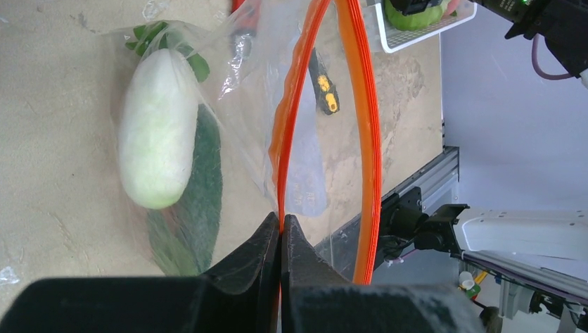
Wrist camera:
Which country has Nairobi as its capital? Kenya
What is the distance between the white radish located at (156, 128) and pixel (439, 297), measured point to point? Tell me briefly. Just about 23.4 centimetres.
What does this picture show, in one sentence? A robot's wrist camera looks down at a tabletop where a pale vegetable with green leaves lies in a clear plastic bag with an orange-striped opening.
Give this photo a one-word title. Bagging
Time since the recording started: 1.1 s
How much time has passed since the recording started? 1.1 seconds
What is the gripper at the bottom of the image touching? The orange edge of a clear bag
